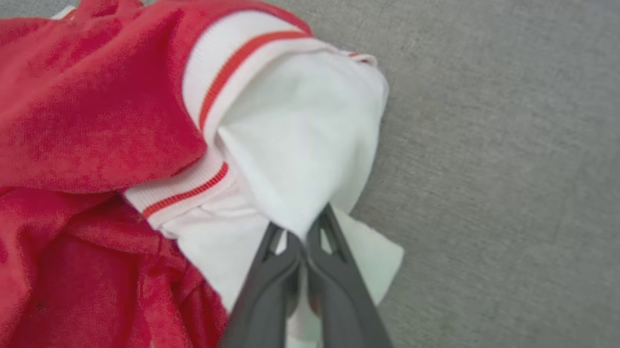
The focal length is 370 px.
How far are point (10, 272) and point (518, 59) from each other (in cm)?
22.9

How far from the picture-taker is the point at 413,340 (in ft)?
0.508

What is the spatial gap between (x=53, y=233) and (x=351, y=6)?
17.2 centimetres

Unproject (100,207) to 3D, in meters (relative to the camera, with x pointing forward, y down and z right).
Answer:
(0.127, 0.012, -0.075)

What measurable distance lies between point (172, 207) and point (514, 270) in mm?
144

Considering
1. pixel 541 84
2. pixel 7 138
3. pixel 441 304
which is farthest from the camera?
pixel 541 84

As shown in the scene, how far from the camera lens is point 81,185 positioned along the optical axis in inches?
4.30

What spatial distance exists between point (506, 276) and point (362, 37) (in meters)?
0.132

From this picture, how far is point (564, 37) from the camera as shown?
0.628ft

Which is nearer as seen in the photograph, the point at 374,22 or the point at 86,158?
the point at 86,158

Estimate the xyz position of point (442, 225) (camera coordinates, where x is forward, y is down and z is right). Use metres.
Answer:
(0.166, 0.023, 0.059)

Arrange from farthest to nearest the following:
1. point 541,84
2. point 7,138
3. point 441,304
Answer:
point 541,84 → point 441,304 → point 7,138

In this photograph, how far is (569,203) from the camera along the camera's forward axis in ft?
0.549

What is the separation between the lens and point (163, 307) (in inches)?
5.10

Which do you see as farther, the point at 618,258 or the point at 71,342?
the point at 618,258

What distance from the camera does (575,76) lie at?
185 mm

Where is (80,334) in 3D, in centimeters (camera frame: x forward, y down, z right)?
(11.8, 5.4, -7.8)

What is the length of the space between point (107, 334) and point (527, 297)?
168 millimetres

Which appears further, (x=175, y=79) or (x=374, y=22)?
(x=374, y=22)

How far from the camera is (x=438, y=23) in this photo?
0.193 metres

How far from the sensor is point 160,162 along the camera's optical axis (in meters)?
0.113

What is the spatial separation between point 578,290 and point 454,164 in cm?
7.6

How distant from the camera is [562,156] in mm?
173
